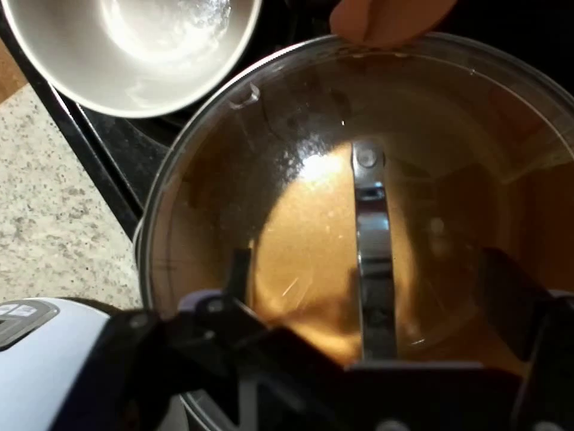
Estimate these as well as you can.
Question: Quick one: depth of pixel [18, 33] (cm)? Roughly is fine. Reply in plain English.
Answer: Along the camera's viewing axis, pixel [18, 33] is 26 centimeters out.

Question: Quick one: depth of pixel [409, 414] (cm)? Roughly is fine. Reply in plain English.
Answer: In camera coordinates, pixel [409, 414] has a depth of 8 centimeters.

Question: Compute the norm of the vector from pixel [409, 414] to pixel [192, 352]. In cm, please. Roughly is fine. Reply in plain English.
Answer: The straight-line distance between pixel [409, 414] and pixel [192, 352] is 6 centimeters.

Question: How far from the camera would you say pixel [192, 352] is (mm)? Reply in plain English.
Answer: Pixel [192, 352] appears at a camera distance of 113 millimeters.

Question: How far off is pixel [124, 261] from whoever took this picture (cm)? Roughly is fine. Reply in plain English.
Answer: Relative to the camera, pixel [124, 261] sits at a depth of 42 centimeters.

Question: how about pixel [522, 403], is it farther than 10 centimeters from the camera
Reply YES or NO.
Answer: NO

